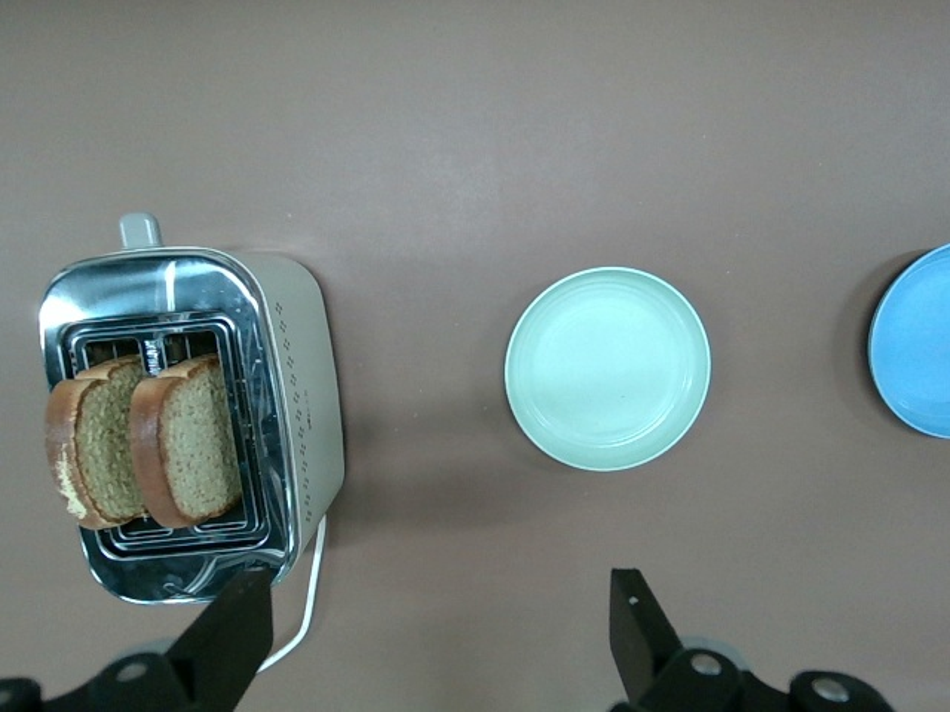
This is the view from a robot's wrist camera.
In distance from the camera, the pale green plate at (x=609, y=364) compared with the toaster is farther.
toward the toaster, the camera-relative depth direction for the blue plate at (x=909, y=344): closer
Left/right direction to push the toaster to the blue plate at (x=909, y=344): right.
